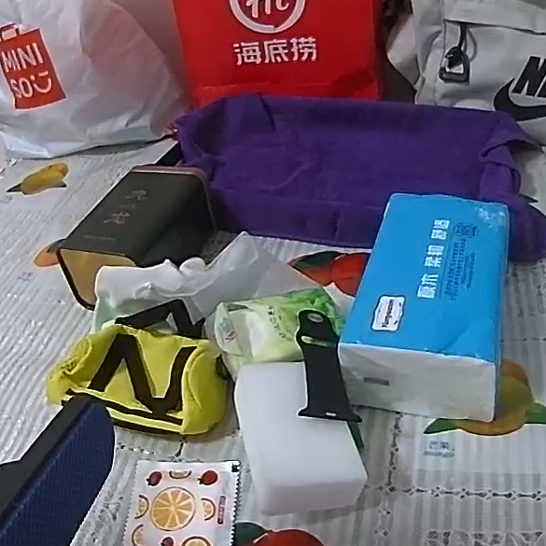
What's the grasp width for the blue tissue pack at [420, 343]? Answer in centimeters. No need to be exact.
9cm

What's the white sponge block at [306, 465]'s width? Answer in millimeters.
54mm

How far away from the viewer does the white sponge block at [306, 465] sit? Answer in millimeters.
266mm

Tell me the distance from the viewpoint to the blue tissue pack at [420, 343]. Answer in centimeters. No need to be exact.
31cm

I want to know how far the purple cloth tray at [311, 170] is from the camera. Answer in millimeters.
574mm

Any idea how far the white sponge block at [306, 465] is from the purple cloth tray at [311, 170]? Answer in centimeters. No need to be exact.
36cm

